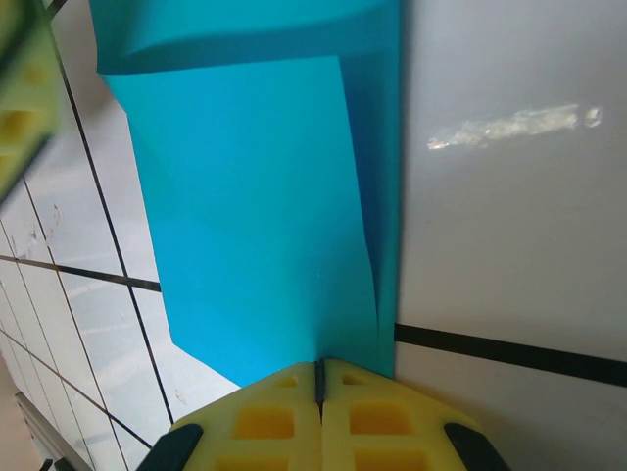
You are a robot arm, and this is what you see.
Q1. the depth at the point at (281, 162)?
A1. The z-distance from the camera to the point at (281, 162) is 0.080 m.

Q2. the depth at the point at (265, 235)?
A2. The z-distance from the camera to the point at (265, 235) is 0.092 m.

Q3. the depth at the point at (216, 70)?
A3. The z-distance from the camera to the point at (216, 70) is 0.082 m.

Q4. the depth at the point at (80, 19)?
A4. The z-distance from the camera to the point at (80, 19) is 0.121 m.

Q5. the depth at the point at (435, 384)?
A5. The z-distance from the camera to the point at (435, 384) is 0.075 m.

Q6. the depth at the point at (148, 294)?
A6. The z-distance from the camera to the point at (148, 294) is 0.150 m.

Q7. Work out how far the point at (529, 336) is from the camera's viewpoint.
A7. The point at (529, 336) lies at roughly 0.060 m from the camera.

